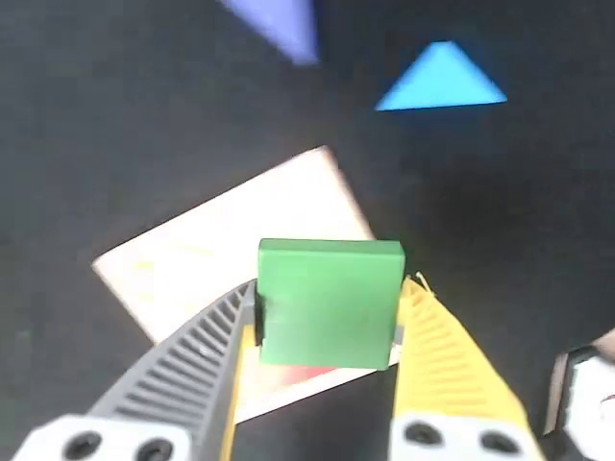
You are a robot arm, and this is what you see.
The distance from the camera to the surface at (83, 26) exceeds that to the surface at (332, 270) by 6.2 cm.
The photo places the green square near (329, 274) at a depth of 11.5 cm.
Measured from the camera, the surface at (212, 366) is 9.2 cm away.
Between the surface at (540, 123) and the surface at (468, 289), the lens is nearest to the surface at (540, 123).
The estimated depth of the surface at (171, 280) from the camera is 22.1 cm.
